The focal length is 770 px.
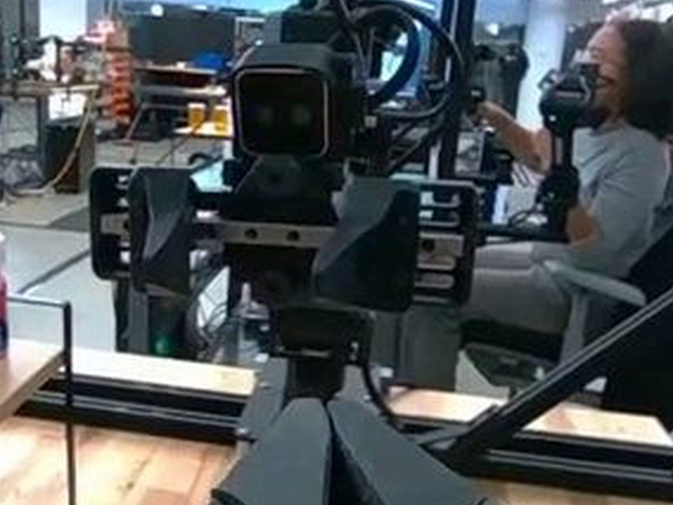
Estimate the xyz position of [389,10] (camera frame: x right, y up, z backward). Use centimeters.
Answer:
(2.7, 12.6, -41.6)

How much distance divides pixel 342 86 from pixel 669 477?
511mm

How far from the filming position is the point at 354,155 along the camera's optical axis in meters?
0.39

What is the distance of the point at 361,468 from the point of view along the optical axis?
8.1cm

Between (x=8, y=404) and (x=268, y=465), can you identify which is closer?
(x=268, y=465)

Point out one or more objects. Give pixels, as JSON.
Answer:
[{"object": "person", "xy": [614, 152]}]

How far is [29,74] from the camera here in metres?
4.79

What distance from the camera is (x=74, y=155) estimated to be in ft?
15.98

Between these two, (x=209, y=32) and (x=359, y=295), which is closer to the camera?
(x=359, y=295)

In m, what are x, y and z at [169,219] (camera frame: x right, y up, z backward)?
(-0.075, 0.015, -0.338)

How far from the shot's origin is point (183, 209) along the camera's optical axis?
0.35 metres

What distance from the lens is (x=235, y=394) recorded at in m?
0.76

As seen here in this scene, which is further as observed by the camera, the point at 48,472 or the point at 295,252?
the point at 48,472

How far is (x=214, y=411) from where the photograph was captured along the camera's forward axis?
731 mm

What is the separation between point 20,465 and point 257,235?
15.48 inches

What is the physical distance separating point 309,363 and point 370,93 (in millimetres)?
344

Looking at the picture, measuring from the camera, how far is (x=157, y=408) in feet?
2.37

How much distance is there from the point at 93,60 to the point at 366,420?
513.9cm
